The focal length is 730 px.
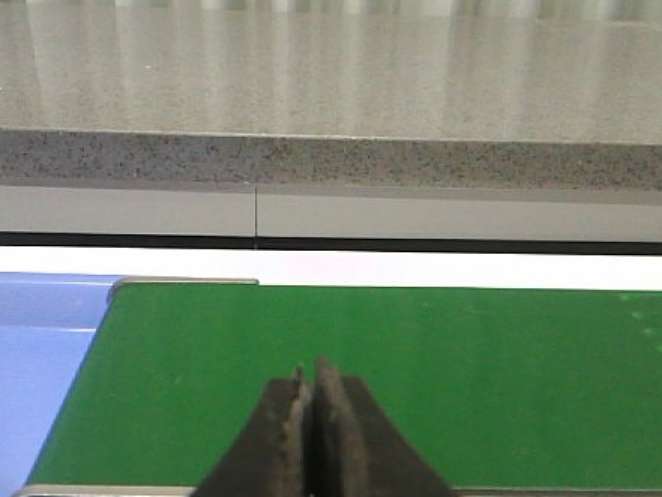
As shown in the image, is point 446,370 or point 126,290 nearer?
point 446,370

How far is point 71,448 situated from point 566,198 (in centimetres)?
42.9

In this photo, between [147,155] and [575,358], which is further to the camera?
[147,155]

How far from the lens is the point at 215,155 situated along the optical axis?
553 millimetres

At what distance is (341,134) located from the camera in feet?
1.820

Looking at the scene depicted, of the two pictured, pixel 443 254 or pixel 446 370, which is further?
pixel 443 254

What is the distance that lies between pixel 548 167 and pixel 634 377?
0.263m

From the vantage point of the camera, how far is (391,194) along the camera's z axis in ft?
1.905

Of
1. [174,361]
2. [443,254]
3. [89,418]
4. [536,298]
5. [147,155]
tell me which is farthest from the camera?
[443,254]

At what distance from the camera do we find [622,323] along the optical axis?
37.1 cm

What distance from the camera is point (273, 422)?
0.335ft

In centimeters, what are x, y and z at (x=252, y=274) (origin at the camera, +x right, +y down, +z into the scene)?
(-5.9, 1.9, 55.2)

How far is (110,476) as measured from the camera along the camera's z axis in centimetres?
26.4

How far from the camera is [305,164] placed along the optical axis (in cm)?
55.8

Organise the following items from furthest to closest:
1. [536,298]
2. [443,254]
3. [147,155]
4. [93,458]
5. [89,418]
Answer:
[443,254], [147,155], [536,298], [89,418], [93,458]

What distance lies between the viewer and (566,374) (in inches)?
13.06

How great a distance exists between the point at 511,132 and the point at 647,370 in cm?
27.4

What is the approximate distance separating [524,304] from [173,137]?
292 millimetres

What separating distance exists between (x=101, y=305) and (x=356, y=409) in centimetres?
39.2

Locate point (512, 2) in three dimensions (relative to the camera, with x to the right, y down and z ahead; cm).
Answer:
(24.7, -33.5, 102.0)

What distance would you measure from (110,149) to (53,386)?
0.204 metres

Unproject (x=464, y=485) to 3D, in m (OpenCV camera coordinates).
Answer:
(0.048, 0.086, 0.268)

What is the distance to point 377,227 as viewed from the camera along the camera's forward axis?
0.597 meters
